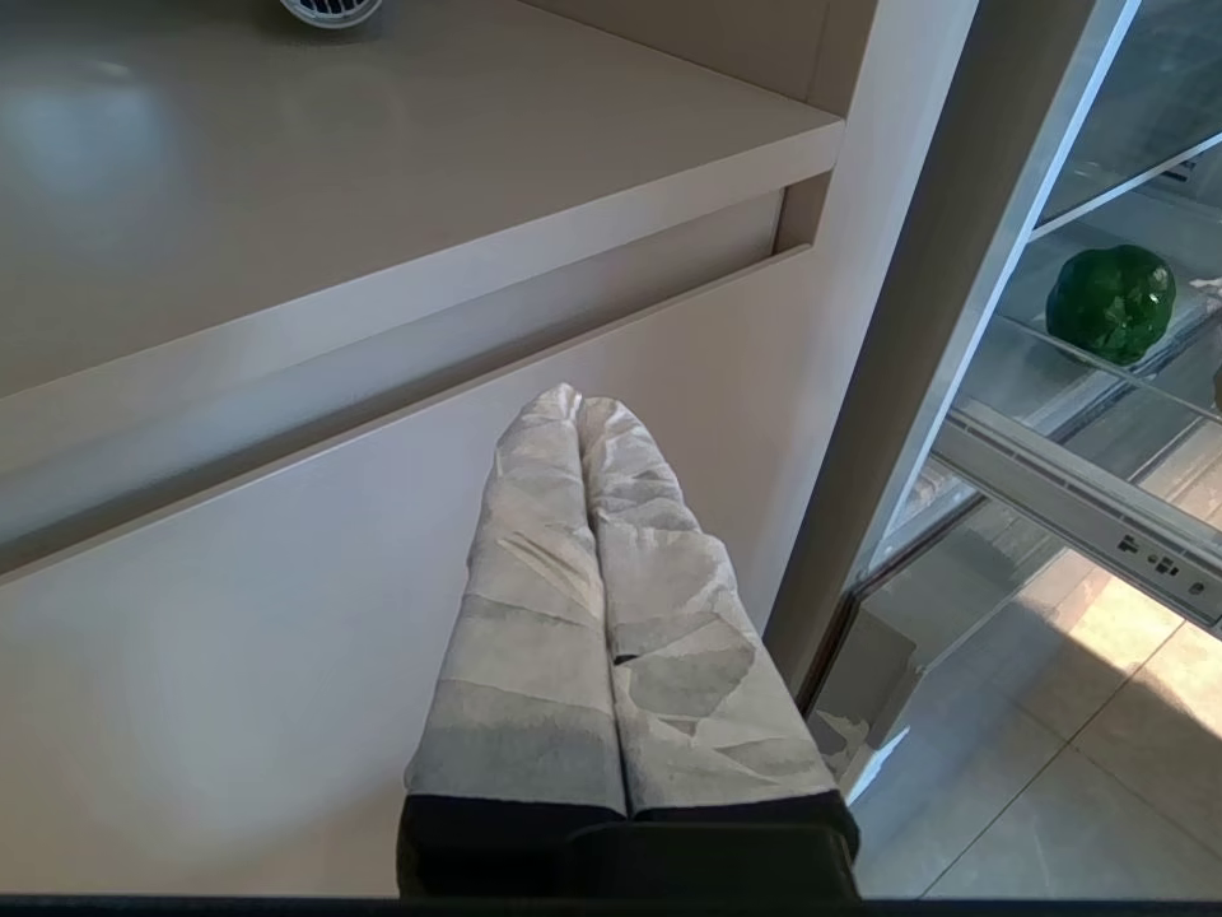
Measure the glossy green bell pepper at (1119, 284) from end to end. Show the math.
Real size ≈ 8.1 cm
Opposite edges: (1090, 351), (1136, 246)
Size in the image = √((1136 − 1090)² + (351 − 246)²) = 115 px
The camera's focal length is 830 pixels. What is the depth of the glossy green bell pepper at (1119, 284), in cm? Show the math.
Depth = focal length × real size ÷ size in the image = 830 × 8.1 ÷ 115 = 58.5 cm
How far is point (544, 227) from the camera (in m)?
0.248
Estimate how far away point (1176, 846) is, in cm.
132.4
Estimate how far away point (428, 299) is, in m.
0.240
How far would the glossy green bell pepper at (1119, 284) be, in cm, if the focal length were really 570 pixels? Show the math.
Depth = focal length × real size ÷ size in the image = 570 × 8.1 ÷ 115 = 40.1 cm
